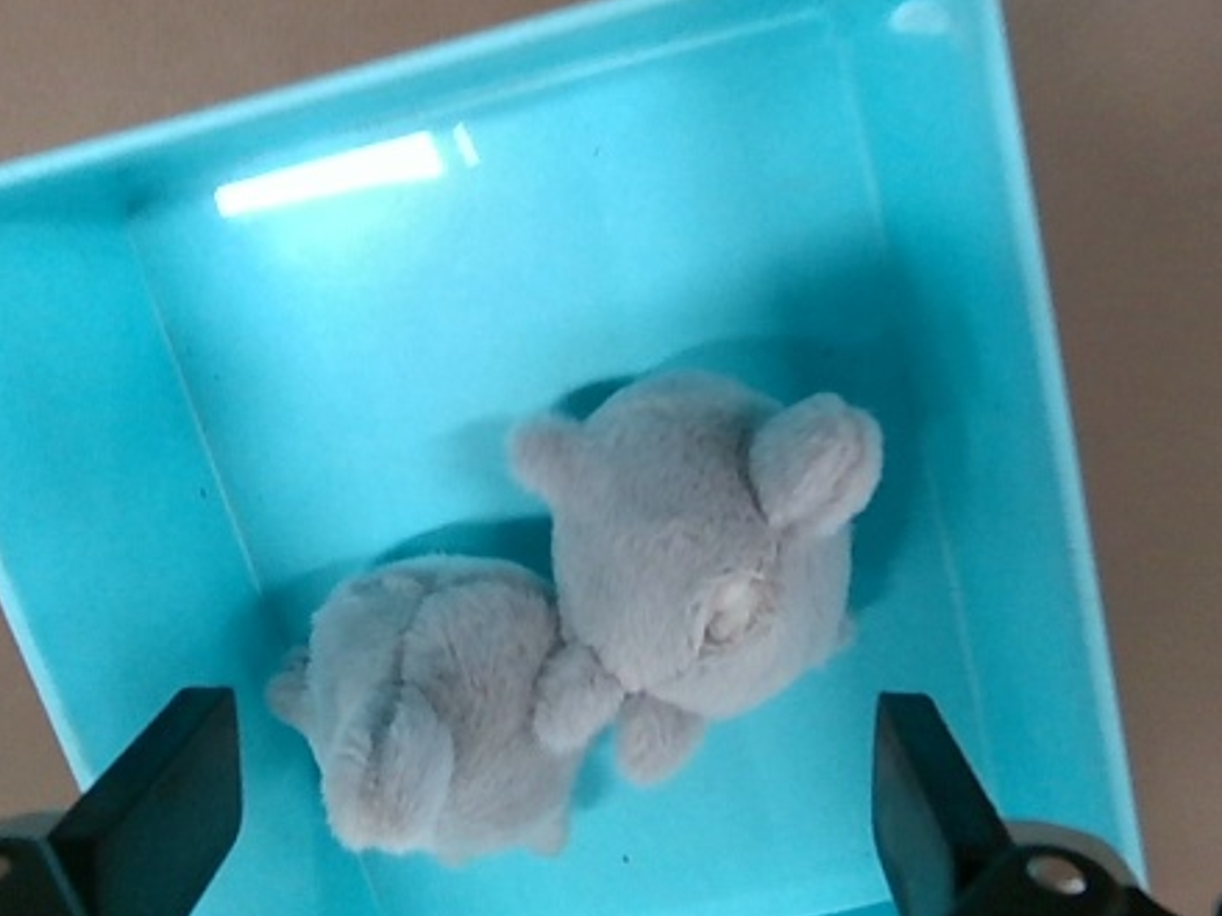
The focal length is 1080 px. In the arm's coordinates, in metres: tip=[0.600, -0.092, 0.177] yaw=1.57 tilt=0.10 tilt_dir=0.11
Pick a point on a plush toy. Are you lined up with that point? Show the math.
Plush toy: pixel (644, 586)
Where the gripper would land: (579, 491)
Error right in the image ≈ 0.016 m
Error up in the image ≈ -0.019 m
Image right, in the arm's axes = (cos(yaw), sin(yaw)) = (cos(1.57), sin(1.57)) = (0.001, 1.000)
Image up, in the arm's axes = (-sin(yaw), cos(yaw)) = (-1.000, 0.001)
Move = error right * image right + error up * image up = 0.016 * (0.001, 1.000) + (-0.019) * (-1.000, 0.001) = (0.019, 0.016) m
New position = tip + move = (0.600, -0.092) + (0.019, 0.016) = (0.619, -0.076) m
Length of the move = sqrt(0.019^2 + 0.016^2) = 0.025 m
Lined up (within 0.02 m)? 0.025 >= 0.02, so no
